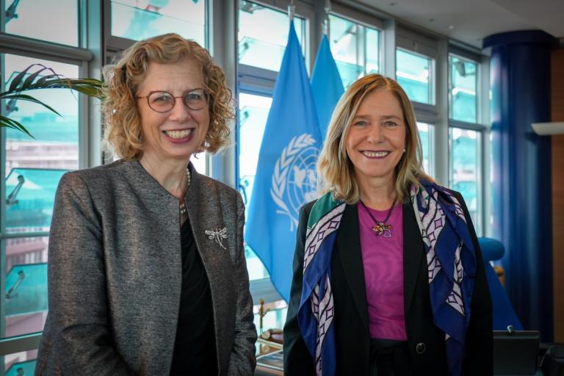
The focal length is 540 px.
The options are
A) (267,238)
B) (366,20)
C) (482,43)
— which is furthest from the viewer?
(482,43)

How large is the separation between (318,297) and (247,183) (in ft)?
7.87

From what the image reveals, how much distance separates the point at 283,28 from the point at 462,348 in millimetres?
3226

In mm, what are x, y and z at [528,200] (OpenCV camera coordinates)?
(2674, 139, 5902)

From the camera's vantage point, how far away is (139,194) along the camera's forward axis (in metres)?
1.37

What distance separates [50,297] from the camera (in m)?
1.22

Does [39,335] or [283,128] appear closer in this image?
[39,335]

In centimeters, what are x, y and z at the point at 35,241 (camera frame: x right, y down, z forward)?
(-131, 29, 288)

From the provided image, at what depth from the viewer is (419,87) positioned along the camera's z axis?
19.4ft

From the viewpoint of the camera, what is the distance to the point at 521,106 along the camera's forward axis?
591cm

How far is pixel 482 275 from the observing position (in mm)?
1721

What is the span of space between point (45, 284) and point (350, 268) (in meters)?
1.96

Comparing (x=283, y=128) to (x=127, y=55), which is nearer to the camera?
(x=127, y=55)

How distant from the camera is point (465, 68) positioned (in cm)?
675

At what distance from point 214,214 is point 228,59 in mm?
2459

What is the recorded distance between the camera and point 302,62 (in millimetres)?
3609

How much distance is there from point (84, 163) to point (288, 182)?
1213 millimetres

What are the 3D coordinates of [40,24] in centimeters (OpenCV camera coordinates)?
(-127, -86, 286)

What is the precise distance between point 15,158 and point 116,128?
1685 mm

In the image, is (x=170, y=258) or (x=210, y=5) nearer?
(x=170, y=258)

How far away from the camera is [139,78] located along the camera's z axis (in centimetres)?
137

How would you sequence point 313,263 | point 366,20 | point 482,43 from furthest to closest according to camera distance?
1. point 482,43
2. point 366,20
3. point 313,263

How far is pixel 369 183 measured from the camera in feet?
5.93
